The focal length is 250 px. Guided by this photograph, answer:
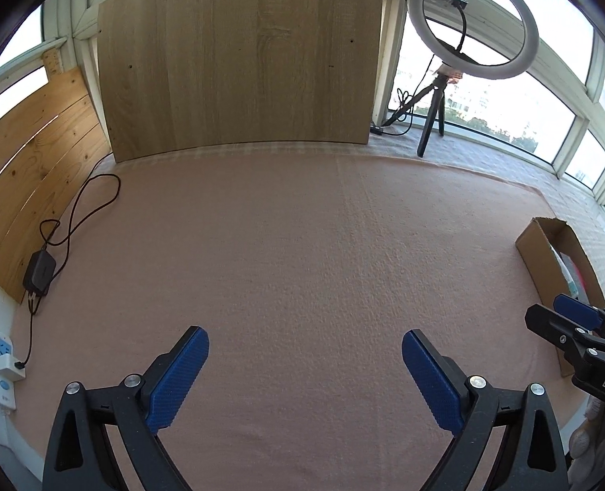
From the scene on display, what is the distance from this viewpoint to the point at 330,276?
0.850 ft

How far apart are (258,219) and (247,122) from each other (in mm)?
223

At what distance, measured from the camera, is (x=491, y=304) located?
0.237 metres

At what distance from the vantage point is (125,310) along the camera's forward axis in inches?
8.63

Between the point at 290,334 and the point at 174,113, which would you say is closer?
the point at 290,334

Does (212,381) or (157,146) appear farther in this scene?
(157,146)

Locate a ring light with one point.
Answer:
(473,30)

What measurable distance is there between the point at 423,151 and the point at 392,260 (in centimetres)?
30.1

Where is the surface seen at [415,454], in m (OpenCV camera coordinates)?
(0.102, 0.186, 0.142)

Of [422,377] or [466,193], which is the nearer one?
[422,377]

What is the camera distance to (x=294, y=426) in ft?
0.541

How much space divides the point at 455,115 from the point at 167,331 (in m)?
0.807

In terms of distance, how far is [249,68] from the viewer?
33.7cm

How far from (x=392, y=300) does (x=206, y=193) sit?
28.9 cm

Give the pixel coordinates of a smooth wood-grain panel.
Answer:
[240, 66]

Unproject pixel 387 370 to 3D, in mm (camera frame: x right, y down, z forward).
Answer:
(79, 115, 197)

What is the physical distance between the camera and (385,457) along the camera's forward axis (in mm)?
143

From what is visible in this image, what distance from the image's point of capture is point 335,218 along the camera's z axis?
1.027 ft

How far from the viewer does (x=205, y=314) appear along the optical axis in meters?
0.226
